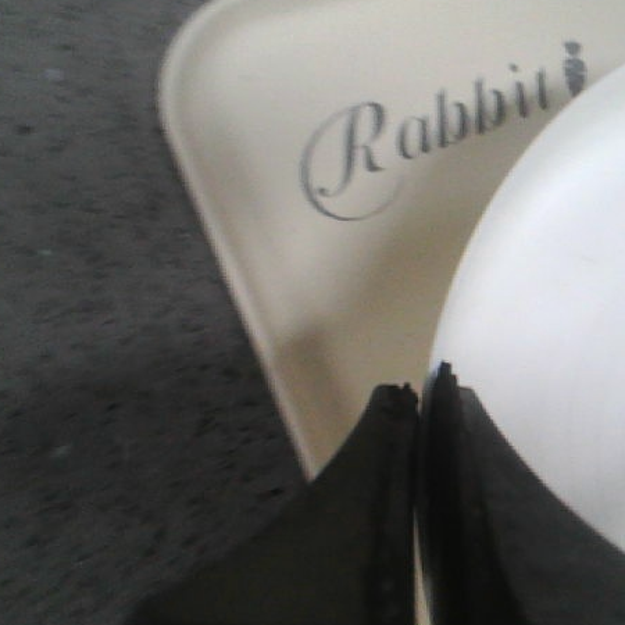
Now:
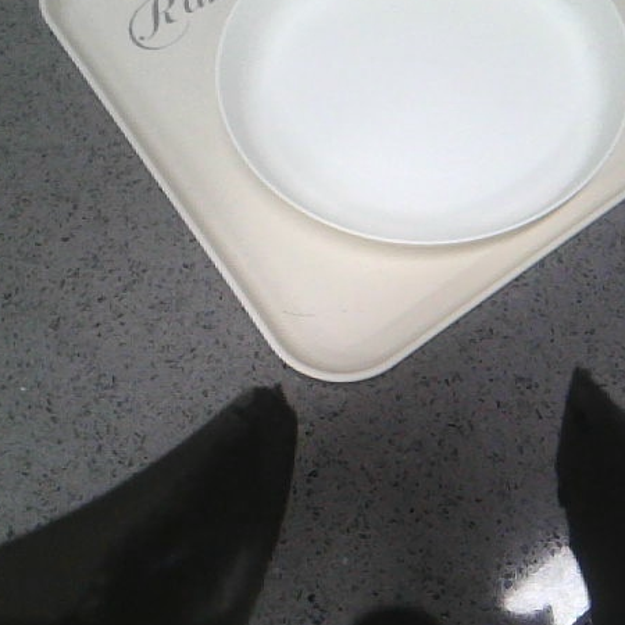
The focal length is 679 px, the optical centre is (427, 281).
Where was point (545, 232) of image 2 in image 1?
out of view
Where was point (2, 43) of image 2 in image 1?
[56, 127]
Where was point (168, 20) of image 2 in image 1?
[370, 164]
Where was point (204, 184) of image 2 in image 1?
hidden
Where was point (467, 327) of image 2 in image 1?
out of view
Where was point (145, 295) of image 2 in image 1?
out of view
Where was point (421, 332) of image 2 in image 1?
out of view
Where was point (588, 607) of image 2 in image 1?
out of view
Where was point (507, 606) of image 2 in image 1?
out of view
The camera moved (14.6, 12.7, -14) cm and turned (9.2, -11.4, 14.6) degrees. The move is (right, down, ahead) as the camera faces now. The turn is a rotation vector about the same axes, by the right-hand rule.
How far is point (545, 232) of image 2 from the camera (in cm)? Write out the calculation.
Same point in image 1: out of view, so can't triangulate
Depth ~ 29.2 cm
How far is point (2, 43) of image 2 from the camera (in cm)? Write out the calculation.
Same point in image 1: (56, 127)
Lens distortion: small
Without the rotation = (56, 127) rotated by (-9.2, 11.4, -14.6) degrees = (208, 318)
Shift in y = 318 - 43 = 275 px
Pixels from centre = 318 - 281 = 37 px
Depth = (focal length * move down - pixels from centre * move ahead) / shift = (679 * 12.7 - 37 * (-14)) / 275 = (8623.3 - (-518)) / 275 = 9141.3 / 275 = 33.2 cm
